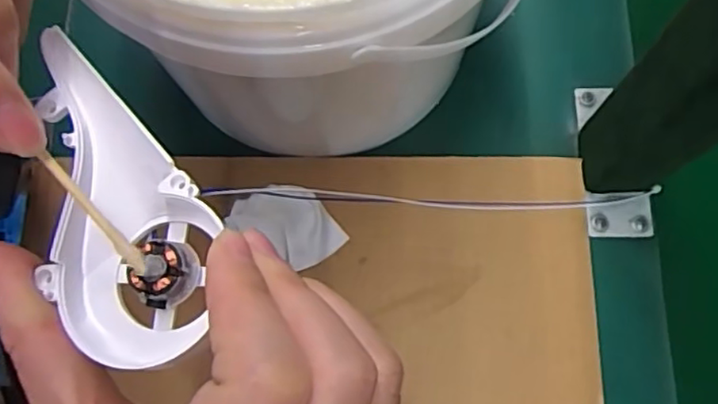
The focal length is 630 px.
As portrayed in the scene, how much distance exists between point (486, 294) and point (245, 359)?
10.78 inches

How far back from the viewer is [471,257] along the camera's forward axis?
381mm

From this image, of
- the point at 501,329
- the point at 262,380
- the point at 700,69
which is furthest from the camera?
the point at 501,329

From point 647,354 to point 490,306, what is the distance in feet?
0.32

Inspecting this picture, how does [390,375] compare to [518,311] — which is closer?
[390,375]

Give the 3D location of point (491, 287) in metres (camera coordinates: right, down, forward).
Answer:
(0.080, 0.052, 0.377)

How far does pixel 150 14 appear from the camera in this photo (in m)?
0.24

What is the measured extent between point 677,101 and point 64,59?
0.24 metres

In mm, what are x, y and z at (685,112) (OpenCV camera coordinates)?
(144, -40, 276)

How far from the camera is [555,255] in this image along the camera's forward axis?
38.1cm

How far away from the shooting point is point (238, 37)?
0.24 m

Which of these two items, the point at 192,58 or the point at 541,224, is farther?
the point at 541,224

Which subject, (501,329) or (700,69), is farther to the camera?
(501,329)

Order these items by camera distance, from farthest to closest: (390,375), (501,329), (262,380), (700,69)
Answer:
(501,329) → (700,69) → (390,375) → (262,380)

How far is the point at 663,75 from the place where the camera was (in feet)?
0.91

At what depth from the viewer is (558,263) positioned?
1.247 ft

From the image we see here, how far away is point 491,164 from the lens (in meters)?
0.40

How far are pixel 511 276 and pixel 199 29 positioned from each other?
9.24 inches

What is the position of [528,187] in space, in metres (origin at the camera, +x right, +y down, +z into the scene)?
(0.104, -0.009, 0.386)

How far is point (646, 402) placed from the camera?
36.9 centimetres

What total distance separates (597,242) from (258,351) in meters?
0.32

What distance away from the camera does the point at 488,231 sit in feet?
1.26

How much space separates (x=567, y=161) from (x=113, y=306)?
30.6 centimetres
